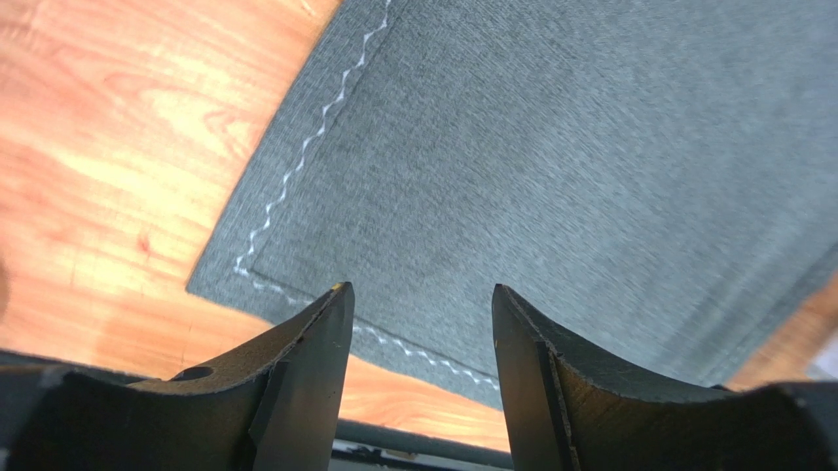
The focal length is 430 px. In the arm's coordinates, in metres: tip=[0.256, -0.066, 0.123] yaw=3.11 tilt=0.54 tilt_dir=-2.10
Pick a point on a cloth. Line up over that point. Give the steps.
Cloth: pixel (565, 149)
Spot straight below the gripper: (369, 194)
Error right in the image ≈ 0.129 m
Error up in the image ≈ 0.022 m
Image right, in the arm's axes = (cos(yaw), sin(yaw)) = (cos(3.11), sin(3.11)) = (-1.000, 0.032)
Image up, in the arm's axes = (-sin(yaw), cos(yaw)) = (-0.032, -1.000)
Move = error right × image right + error up × image up = 0.129 × (-1.000, 0.032) + 0.022 × (-0.032, -1.000) = (-0.130, -0.018) m
Target = tip + move = (0.256, -0.066) + (-0.130, -0.018) = (0.126, -0.084) m
Length of the move = √((-0.130)² + (-0.018)²) = 0.131 m
Already lined up (within 0.02 m)? 0.131 ≥ 0.02, so no
